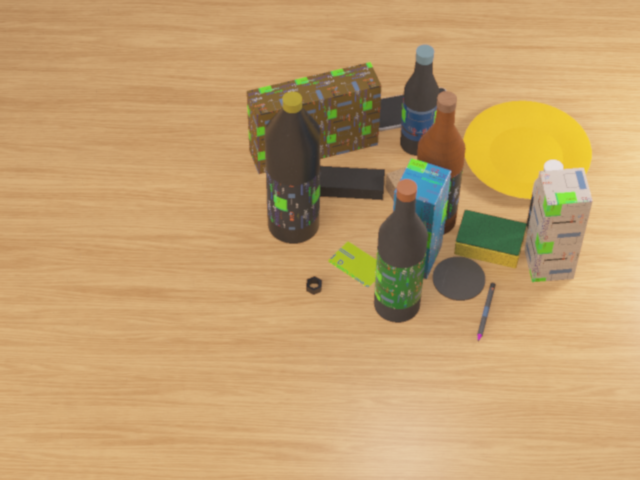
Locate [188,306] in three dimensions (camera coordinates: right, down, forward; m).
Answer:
(-0.213, 0.108, 2.441)

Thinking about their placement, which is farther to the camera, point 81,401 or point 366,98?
point 366,98

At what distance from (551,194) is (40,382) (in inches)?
33.27

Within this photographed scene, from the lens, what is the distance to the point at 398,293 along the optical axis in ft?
7.737

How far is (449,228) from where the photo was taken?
2.526 meters

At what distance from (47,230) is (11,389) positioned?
311mm

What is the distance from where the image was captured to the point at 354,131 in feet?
8.523

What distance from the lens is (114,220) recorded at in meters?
2.545

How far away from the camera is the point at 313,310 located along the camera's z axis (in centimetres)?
243.8

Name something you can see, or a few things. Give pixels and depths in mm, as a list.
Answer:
- pen (486,310): 2429 mm
- block (352,182): 2562 mm

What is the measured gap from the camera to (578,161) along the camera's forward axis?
2612 millimetres

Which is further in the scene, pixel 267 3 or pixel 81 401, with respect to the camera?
pixel 267 3

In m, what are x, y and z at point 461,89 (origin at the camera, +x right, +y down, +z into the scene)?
(0.256, -0.272, 2.730)

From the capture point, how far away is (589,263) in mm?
2498

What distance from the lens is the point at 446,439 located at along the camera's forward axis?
7.537 feet

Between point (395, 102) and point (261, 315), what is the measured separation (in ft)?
1.672

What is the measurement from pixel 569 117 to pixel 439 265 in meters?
0.396

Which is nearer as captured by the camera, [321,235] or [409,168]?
[409,168]
